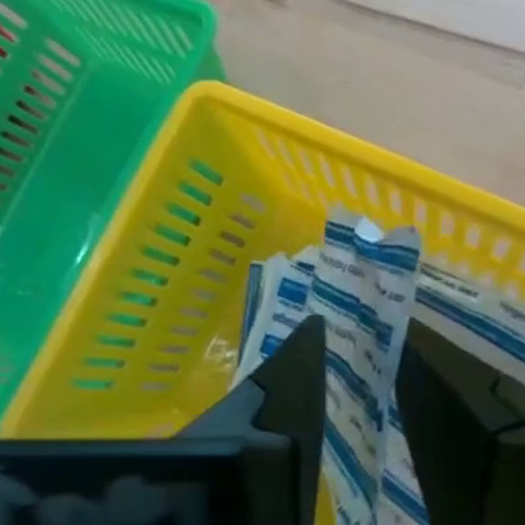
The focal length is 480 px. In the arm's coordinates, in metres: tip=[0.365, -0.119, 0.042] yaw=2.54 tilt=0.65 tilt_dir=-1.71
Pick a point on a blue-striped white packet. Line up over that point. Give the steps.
Blue-striped white packet: pixel (360, 285)
Spot straight below the gripper: (378, 341)
Offset right in the image: about -0.004 m
Offset up in the image: about 0.014 m
Image right, in the arm's axes = (cos(yaw), sin(yaw)) = (cos(2.54), sin(2.54)) = (-0.824, 0.566)
Image up, in the arm's axes = (-sin(yaw), cos(yaw)) = (-0.566, -0.824)
Move = offset right * image right + offset up * image up = -0.004 * (-0.824, 0.566) + 0.014 * (-0.566, -0.824) = (-0.005, -0.014) m
Target = tip + move = (0.365, -0.119) + (-0.005, -0.014) = (0.360, -0.133) m
Length of the move = sqrt((-0.005)^2 + (-0.014)^2) = 0.015 m
Lined up already (within 0.02 m)? 0.015 < 0.02, so yes
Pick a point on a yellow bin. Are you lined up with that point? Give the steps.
Yellow bin: pixel (150, 292)
Spot straight below the gripper: (378, 341)
Offset right in the image: about -0.068 m
Offset up in the image: about 0.015 m
Image right, in the arm's axes = (cos(yaw), sin(yaw)) = (cos(2.54), sin(2.54)) = (-0.824, 0.566)
Image up, in the arm's axes = (-sin(yaw), cos(yaw)) = (-0.566, -0.824)
Move = offset right * image right + offset up * image up = -0.068 * (-0.824, 0.566) + 0.015 * (-0.566, -0.824) = (0.048, -0.051) m
Target = tip + move = (0.365, -0.119) + (0.048, -0.051) = (0.413, -0.170) m
Length of the move = sqrt(0.048^2 + (-0.051)^2) = 0.070 m
Lined up (within 0.02 m)? 0.070 >= 0.02, so no
